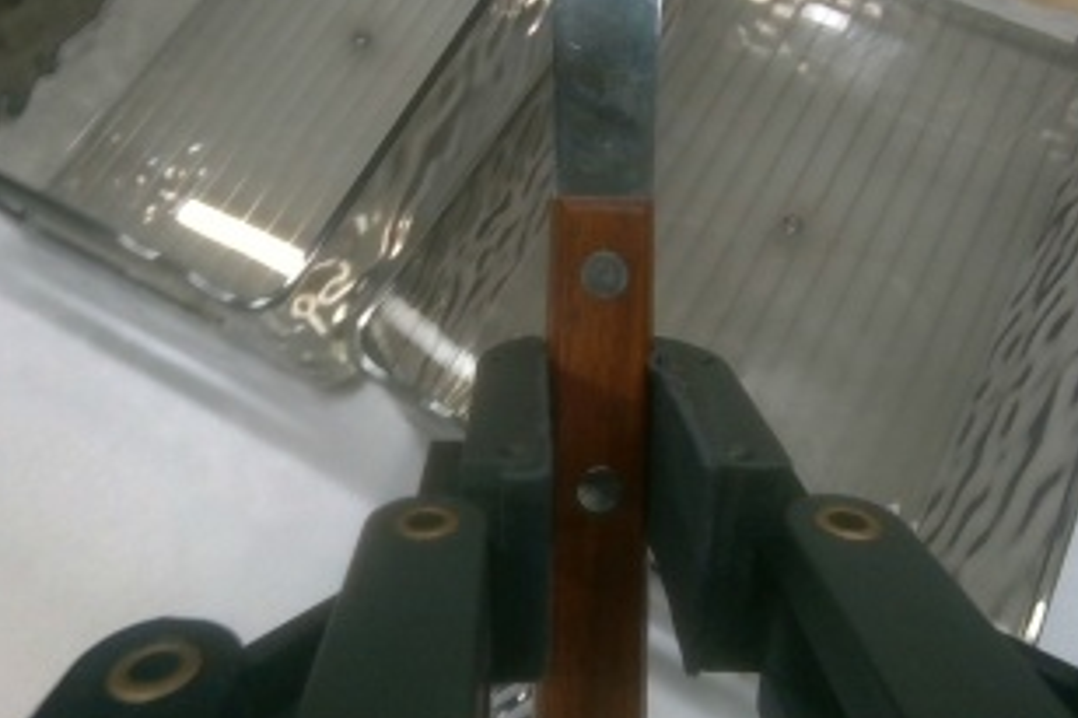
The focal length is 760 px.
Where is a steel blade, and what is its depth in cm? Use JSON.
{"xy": [603, 47], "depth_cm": 8.8}
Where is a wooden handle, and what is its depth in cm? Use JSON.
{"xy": [600, 453], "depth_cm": 8.7}
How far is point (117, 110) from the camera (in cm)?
29.4
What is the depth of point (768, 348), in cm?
24.9
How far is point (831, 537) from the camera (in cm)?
6.5
